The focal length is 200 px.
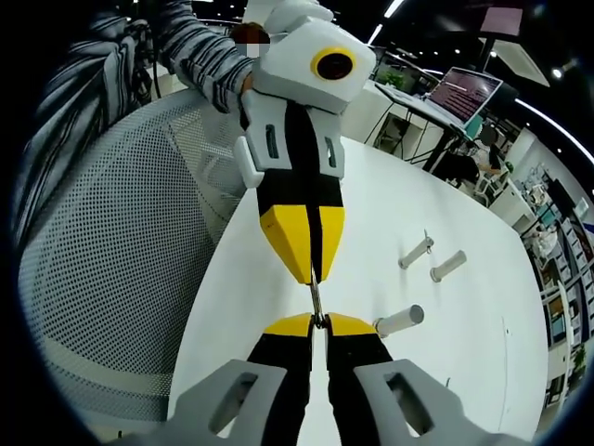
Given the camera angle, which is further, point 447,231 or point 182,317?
point 447,231

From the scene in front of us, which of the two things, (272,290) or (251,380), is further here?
(272,290)

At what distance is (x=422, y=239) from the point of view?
313mm

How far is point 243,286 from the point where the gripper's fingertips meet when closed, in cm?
10.1

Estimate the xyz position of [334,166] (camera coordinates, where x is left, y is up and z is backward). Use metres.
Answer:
(-0.018, 0.043, -0.136)

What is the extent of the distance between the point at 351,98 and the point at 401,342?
25.9 cm

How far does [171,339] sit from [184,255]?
0.353 ft

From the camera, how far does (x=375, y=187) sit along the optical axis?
371mm

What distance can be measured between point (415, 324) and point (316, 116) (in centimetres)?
19.7

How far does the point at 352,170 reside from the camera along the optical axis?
387 millimetres

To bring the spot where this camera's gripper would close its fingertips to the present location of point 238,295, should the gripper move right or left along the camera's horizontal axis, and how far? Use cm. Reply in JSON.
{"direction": "left", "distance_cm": 7.8}

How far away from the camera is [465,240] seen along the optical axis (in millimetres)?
357

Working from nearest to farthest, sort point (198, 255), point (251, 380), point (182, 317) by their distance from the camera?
point (251, 380)
point (182, 317)
point (198, 255)

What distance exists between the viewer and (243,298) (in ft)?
0.611

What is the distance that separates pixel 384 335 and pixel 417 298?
86mm

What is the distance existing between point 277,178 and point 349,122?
6.505ft

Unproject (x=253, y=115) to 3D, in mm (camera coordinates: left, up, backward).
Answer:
(35, 70, -107)

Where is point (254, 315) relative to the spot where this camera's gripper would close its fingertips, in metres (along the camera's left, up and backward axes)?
(0.059, -0.027, -0.053)

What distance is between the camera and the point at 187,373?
0.395ft

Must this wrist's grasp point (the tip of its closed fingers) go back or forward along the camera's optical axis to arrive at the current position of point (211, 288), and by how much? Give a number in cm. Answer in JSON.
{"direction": "forward", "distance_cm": 5.8}

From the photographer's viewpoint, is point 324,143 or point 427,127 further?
point 427,127

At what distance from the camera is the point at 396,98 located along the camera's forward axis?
388 mm

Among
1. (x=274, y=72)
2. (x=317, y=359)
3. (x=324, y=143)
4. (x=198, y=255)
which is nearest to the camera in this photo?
(x=274, y=72)

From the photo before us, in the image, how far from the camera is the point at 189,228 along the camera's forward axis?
8.57 inches

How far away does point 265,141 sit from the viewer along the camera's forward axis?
0.108 meters

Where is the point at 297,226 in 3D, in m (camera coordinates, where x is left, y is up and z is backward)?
(0.006, 0.001, -0.107)

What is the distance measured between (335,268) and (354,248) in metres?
0.045
